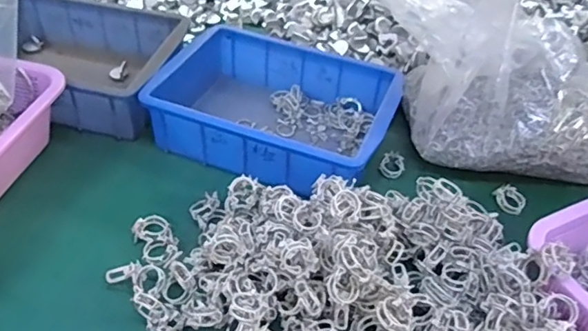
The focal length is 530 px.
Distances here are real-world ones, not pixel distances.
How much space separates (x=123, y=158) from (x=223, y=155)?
111mm

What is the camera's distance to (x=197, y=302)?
423 mm

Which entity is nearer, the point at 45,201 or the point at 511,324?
the point at 511,324

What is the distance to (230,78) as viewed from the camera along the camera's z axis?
67.8cm

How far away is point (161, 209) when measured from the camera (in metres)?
0.516

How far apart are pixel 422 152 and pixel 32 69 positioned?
0.414 meters

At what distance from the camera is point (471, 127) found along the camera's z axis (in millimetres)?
559

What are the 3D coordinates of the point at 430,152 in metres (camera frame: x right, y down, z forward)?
(0.145, -0.013, 0.562)

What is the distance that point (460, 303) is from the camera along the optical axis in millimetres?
422

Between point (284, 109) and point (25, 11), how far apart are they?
37.2 cm

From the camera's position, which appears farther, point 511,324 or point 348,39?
point 348,39

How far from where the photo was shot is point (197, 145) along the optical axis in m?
0.557

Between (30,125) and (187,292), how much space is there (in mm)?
219

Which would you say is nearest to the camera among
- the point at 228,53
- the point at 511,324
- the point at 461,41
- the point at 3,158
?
the point at 511,324

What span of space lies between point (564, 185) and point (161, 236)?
422 millimetres

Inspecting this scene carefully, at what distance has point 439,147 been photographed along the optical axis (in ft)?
1.829

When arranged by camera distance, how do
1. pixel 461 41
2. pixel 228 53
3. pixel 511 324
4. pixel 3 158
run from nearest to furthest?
pixel 511 324
pixel 3 158
pixel 461 41
pixel 228 53

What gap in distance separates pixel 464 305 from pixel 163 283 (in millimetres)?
245

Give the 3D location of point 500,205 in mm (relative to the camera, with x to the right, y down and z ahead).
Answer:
(212, 41, 545)

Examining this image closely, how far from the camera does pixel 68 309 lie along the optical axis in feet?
1.418

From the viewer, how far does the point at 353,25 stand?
71.5 centimetres

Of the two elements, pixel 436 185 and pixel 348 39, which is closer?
pixel 436 185

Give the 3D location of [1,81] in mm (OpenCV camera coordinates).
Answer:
(-254, -73, 462)
